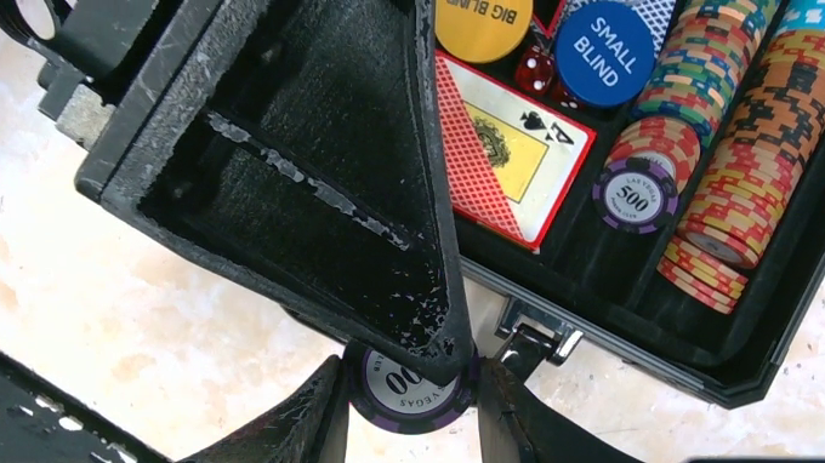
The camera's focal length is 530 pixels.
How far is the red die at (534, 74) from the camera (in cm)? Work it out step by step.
Actual size ≈ 2.0 cm
Edge pixels: (526, 91), (546, 52)
Size in pixels = √((546 - 526)² + (91 - 52)²) = 44 px
Distance from the camera = focal length · actual size / size in pixels = 530 · 2.0 / 44 = 24.1 cm
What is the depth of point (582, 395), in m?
0.277
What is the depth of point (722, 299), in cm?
23.3
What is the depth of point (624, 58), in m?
0.248
